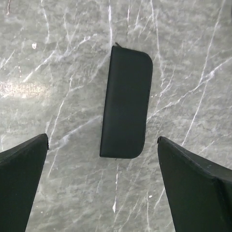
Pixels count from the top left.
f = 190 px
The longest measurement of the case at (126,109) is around 21 centimetres.
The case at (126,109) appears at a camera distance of 39 centimetres.
